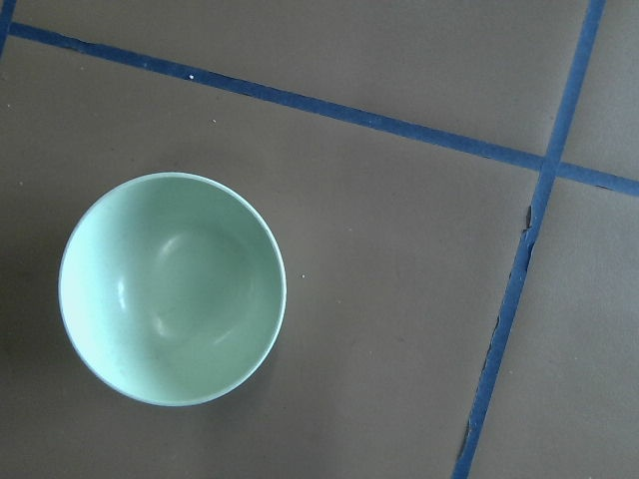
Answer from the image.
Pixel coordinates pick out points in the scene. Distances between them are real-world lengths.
(1) Please give distance of the point at (220, 146) from the point at (84, 454).
Solution: The distance from the point at (220, 146) to the point at (84, 454) is 239 mm.
(2) Looking at this photo, what's the depth of the point at (196, 78)?
Solution: The photo places the point at (196, 78) at a depth of 320 mm.
(3) Guess how far the point at (220, 146) is from the lens.
Solution: From the look of it, the point at (220, 146) is 319 mm from the camera.
(4) Can you tell how far the point at (464, 43) is from the camera?
Solution: From the lens, the point at (464, 43) is about 306 mm away.
(5) Say the depth of the point at (544, 352).
Solution: The range from the camera to the point at (544, 352) is 303 mm.
